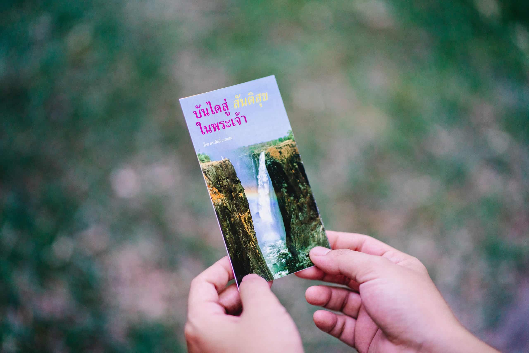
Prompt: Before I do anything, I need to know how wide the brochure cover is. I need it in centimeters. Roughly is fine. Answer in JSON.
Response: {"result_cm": 7}

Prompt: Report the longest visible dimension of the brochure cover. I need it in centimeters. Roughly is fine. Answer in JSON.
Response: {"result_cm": 14}

